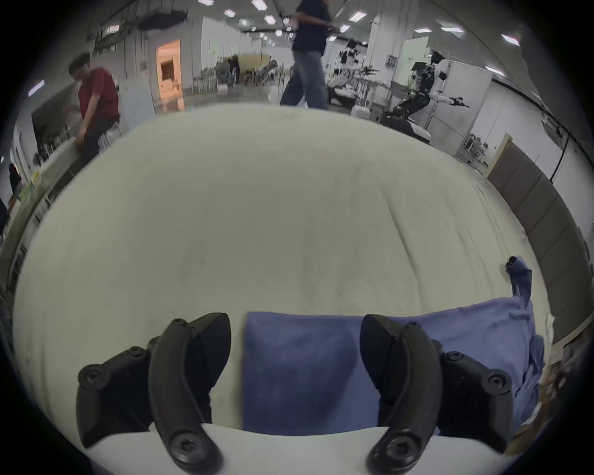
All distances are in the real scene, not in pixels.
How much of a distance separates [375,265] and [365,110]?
10.747ft

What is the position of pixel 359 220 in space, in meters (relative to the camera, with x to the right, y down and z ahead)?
(0.070, -0.020, 0.187)

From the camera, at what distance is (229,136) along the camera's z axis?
0.299 meters

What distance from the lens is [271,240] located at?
0.156m

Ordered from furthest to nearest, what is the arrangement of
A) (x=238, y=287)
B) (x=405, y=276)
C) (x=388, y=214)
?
(x=388, y=214) → (x=405, y=276) → (x=238, y=287)

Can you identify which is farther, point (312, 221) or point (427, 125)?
point (427, 125)

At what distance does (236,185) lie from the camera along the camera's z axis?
200 mm

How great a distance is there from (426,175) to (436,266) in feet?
0.909

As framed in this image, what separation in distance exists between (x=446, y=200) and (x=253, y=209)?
367 millimetres

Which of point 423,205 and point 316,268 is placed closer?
point 316,268

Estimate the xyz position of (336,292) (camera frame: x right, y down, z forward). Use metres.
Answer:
(0.031, 0.043, 0.133)

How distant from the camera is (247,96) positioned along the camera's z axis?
2935mm

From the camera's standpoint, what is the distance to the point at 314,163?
0.255m

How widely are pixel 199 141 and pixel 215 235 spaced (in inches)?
10.31

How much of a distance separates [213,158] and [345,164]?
0.214m

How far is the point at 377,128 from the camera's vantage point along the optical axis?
0.510 metres

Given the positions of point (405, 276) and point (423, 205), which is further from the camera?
point (423, 205)

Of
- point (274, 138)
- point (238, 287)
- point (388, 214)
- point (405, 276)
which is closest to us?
point (238, 287)

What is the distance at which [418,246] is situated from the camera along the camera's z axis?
17.7cm

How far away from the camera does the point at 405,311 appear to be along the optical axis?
0.127 metres

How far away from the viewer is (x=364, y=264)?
153 mm

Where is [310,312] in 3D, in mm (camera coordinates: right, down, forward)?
(10, 54, 121)
